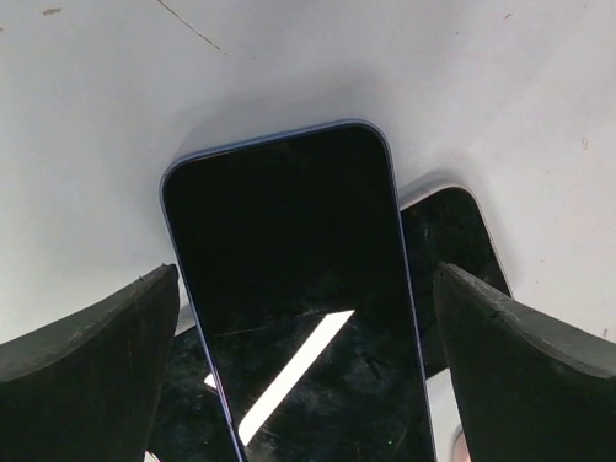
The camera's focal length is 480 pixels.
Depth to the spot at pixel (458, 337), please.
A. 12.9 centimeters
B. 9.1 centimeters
A. 12.9 centimeters
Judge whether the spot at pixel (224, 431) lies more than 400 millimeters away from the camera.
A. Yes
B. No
B. No
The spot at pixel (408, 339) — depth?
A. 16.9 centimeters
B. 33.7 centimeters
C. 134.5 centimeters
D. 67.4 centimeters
A. 16.9 centimeters
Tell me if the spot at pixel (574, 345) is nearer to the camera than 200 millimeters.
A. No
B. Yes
B. Yes
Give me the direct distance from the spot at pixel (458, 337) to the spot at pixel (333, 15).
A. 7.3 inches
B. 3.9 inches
B. 3.9 inches
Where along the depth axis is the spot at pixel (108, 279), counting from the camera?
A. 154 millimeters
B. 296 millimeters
A. 154 millimeters
